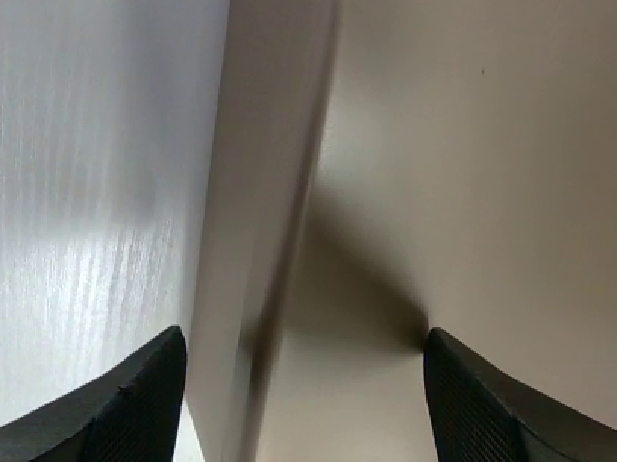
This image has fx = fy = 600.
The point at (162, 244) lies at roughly 0.18m from the camera.
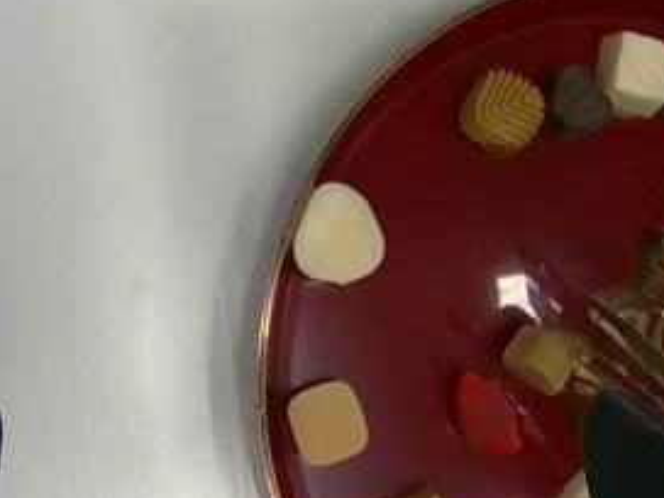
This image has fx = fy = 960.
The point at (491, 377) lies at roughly 0.36m from the camera.
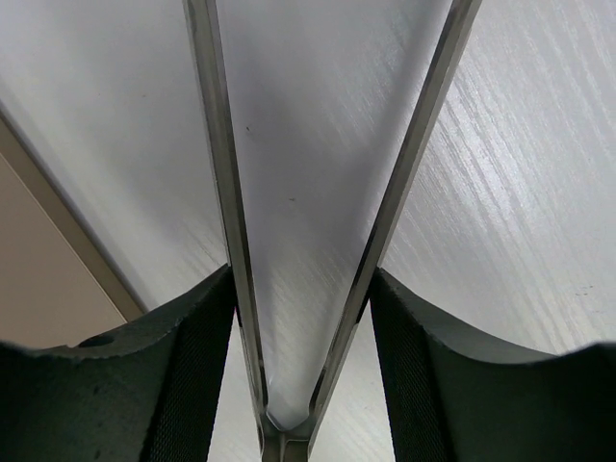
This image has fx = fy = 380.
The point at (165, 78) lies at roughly 0.13m from the camera.
